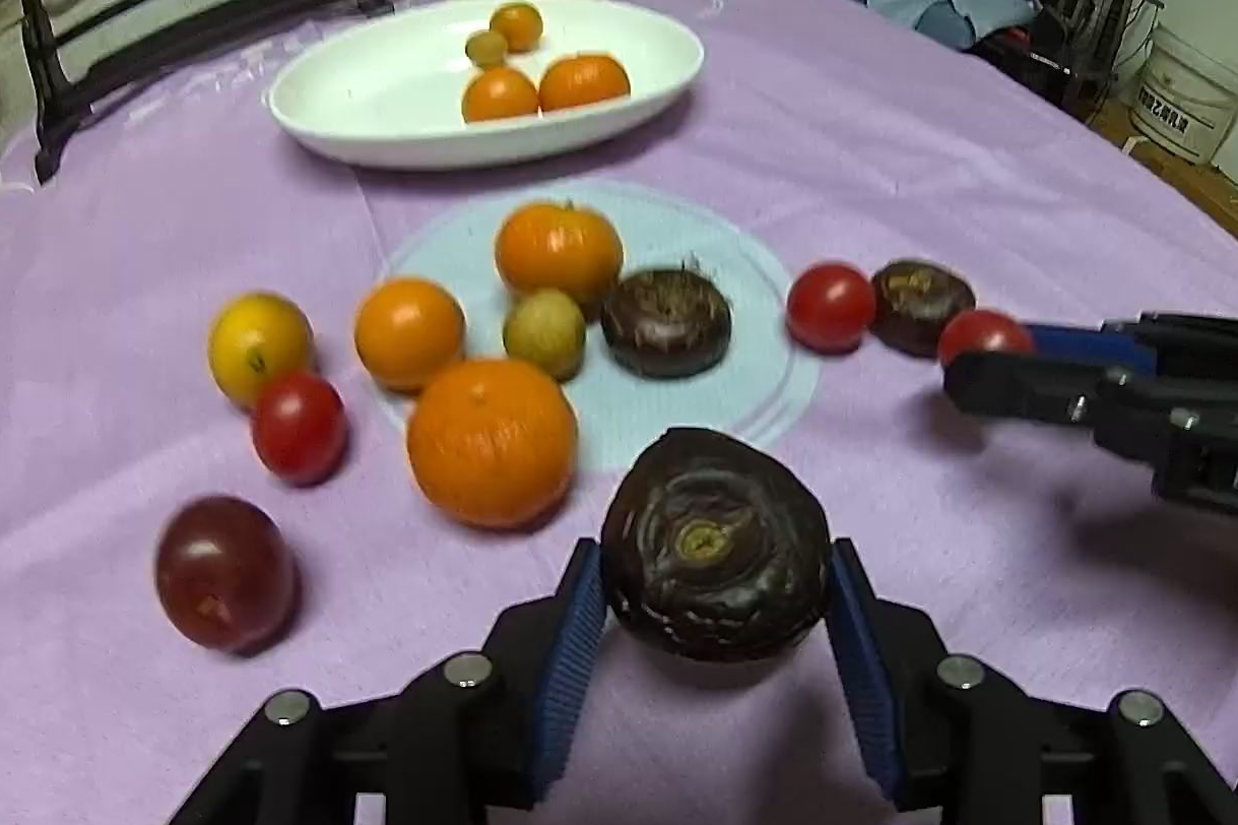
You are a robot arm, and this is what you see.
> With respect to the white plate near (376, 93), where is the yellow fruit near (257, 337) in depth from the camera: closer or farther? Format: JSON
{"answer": "closer"}
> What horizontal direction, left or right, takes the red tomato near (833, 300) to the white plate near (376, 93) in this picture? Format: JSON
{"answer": "left"}
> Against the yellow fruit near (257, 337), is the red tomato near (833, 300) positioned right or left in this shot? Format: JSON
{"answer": "right"}
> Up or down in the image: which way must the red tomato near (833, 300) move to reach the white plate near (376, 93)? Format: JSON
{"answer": "up"}
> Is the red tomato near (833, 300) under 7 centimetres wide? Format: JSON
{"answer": true}
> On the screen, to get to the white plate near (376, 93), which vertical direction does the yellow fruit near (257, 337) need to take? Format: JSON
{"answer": "up"}
